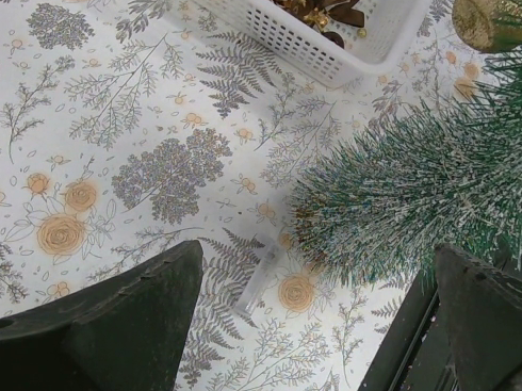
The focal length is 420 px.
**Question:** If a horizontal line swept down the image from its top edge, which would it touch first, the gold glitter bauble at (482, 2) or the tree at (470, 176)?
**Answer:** The gold glitter bauble.

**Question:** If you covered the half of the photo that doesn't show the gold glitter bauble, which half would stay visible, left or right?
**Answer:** Right.

